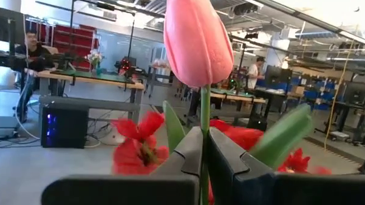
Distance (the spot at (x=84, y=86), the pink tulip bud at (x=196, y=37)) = 352 cm
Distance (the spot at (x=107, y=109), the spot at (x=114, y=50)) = 231 cm
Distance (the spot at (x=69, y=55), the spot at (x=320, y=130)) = 620 cm
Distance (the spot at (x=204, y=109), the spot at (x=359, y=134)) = 623 cm
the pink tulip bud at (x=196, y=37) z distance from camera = 9 cm
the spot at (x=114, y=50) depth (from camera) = 477 cm
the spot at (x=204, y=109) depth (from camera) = 10 cm
